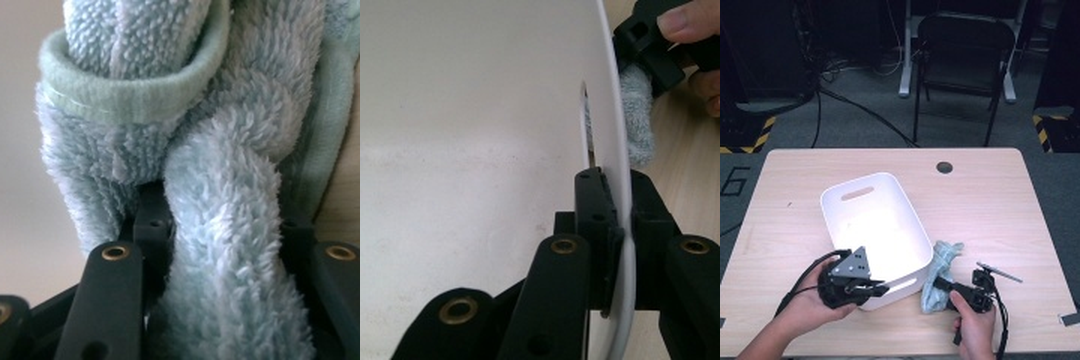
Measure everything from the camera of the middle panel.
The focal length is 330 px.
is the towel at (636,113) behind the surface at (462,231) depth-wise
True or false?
False.
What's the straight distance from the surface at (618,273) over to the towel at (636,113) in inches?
5 inches.
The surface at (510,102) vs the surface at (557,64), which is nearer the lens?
The surface at (557,64).
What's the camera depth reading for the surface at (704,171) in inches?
9 inches.
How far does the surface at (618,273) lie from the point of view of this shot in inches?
3 inches.
